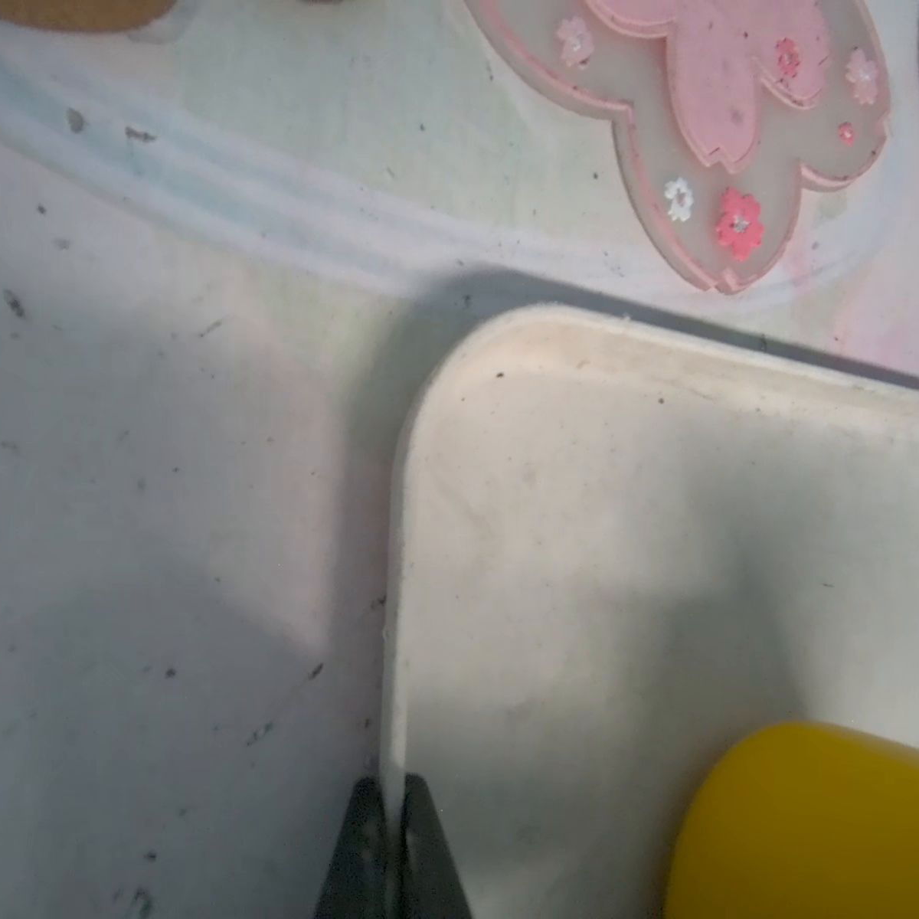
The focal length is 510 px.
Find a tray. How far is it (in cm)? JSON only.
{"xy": [709, 541], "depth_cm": 13.5}
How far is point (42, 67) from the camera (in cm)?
7.8
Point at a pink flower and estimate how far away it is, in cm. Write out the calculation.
Pixel: (740, 231)
Opposite edges: (733, 258), (746, 195)
Size in the image = √((746 - 733)² + (258 - 195)²) = 64 px
Actual size ≈ 1.8 cm
Depth = focal length · actual size / size in the image = 510 · 1.8 / 64 = 14.3 cm
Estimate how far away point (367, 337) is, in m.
0.10
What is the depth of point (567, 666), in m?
0.11
